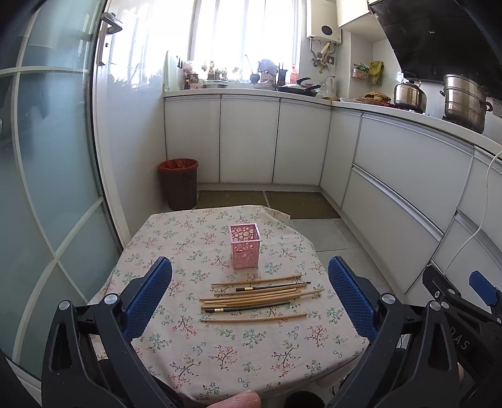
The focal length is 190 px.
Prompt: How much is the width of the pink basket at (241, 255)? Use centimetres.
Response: 7.1 cm

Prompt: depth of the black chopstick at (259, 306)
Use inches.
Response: 16.0 in

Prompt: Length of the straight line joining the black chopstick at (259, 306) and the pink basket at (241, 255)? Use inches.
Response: 5.6 in

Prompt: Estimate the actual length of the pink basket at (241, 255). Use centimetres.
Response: 12.1 cm

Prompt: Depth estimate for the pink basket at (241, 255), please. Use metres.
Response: 0.490 m

